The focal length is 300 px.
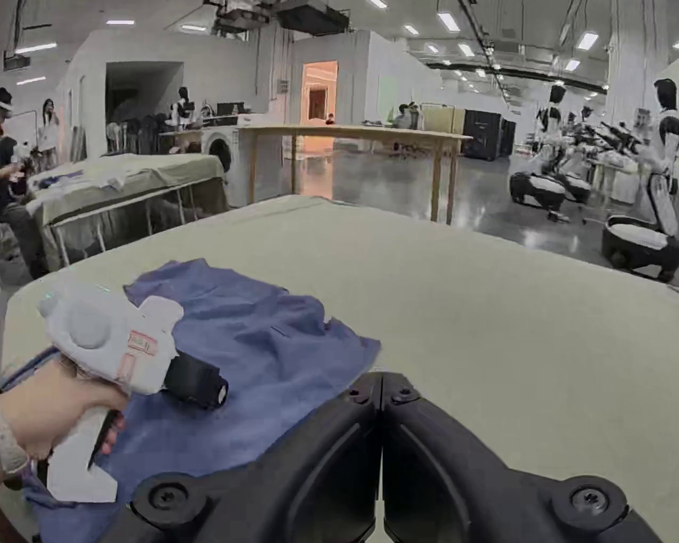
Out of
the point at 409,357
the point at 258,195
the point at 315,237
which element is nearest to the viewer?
the point at 409,357

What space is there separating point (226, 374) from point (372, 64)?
745.7 centimetres

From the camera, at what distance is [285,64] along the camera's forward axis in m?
6.624

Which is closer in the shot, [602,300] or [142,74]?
[602,300]

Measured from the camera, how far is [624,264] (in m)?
1.550

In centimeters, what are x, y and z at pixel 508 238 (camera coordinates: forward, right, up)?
(216.5, 135.3, 25.2)

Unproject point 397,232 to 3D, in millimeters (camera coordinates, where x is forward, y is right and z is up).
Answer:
(887, 173, 115)

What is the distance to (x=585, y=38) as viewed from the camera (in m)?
3.451

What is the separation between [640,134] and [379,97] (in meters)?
5.809

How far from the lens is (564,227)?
240.8 centimetres

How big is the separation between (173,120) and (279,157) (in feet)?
12.117

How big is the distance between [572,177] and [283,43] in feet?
24.053

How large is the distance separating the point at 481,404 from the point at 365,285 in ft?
1.096

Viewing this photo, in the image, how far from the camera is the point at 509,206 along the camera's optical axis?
3096mm

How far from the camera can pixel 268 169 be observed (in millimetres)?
2712

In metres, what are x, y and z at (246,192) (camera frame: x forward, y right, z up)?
(2.580, -0.842, 0.689)

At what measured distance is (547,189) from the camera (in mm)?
2785

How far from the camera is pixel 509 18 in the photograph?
5.271 meters

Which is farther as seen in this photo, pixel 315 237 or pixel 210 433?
pixel 315 237

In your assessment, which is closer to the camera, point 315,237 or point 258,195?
point 315,237

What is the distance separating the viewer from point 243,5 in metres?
4.851

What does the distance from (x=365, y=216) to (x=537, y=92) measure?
8011 mm

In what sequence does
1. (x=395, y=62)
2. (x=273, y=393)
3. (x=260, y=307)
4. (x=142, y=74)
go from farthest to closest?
(x=395, y=62)
(x=142, y=74)
(x=260, y=307)
(x=273, y=393)
